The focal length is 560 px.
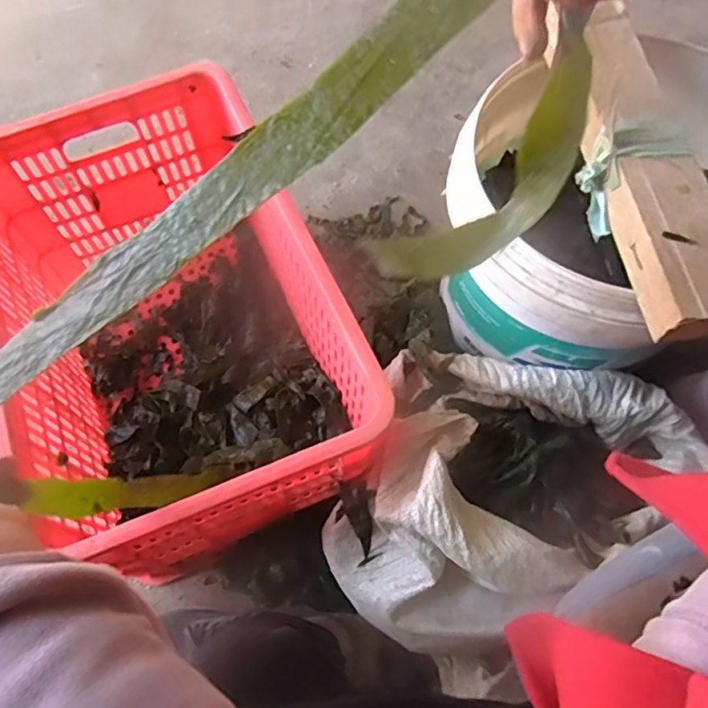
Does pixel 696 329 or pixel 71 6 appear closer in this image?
pixel 696 329

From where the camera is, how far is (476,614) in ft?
1.890

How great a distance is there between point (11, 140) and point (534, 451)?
2.272ft

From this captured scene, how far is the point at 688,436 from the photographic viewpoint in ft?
2.040

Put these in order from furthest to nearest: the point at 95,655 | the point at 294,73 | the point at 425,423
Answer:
the point at 294,73 → the point at 425,423 → the point at 95,655

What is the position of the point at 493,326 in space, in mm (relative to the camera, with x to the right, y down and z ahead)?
(151, -28, 627)

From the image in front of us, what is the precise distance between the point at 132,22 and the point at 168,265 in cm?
123.3

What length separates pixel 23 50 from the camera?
115.4 cm

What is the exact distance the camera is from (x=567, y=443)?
59.5 centimetres

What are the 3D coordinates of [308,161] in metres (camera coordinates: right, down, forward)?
(-0.019, -0.079, 0.237)

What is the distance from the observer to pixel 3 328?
0.571 meters

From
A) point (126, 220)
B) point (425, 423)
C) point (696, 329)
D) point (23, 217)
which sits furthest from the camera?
point (126, 220)

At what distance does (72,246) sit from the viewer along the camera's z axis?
0.834 meters

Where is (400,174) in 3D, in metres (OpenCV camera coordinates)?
(0.078, -0.312, 1.014)

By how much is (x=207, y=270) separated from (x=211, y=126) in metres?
0.229

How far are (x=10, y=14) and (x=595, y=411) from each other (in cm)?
140.3

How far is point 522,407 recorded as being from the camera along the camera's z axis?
0.654 m

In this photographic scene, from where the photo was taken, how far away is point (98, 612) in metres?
0.242

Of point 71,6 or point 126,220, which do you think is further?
point 71,6

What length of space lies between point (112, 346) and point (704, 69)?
804 mm

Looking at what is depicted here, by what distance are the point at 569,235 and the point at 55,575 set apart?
1.801 ft

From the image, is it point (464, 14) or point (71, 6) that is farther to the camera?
point (71, 6)

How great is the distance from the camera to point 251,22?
1207 mm
